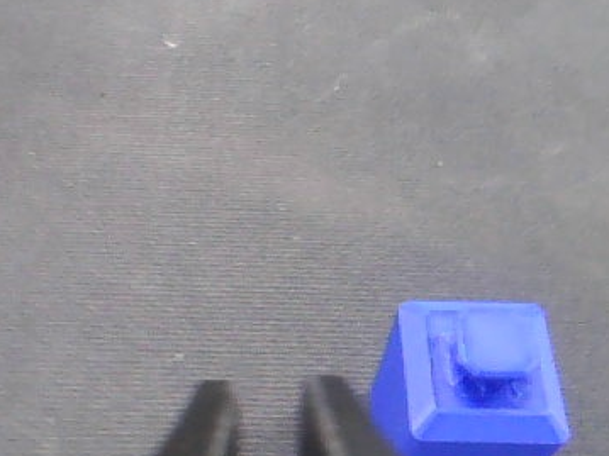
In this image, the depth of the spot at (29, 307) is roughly 332 millimetres.
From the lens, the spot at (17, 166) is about 372 millimetres away.
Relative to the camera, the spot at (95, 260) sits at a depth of 347 millimetres.
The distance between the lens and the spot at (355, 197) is 374 millimetres.
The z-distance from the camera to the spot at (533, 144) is 398 millimetres.
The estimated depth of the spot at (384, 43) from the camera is 432 millimetres.
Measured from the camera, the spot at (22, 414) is 307 millimetres away.
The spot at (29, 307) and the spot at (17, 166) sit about 74 millimetres from each other.
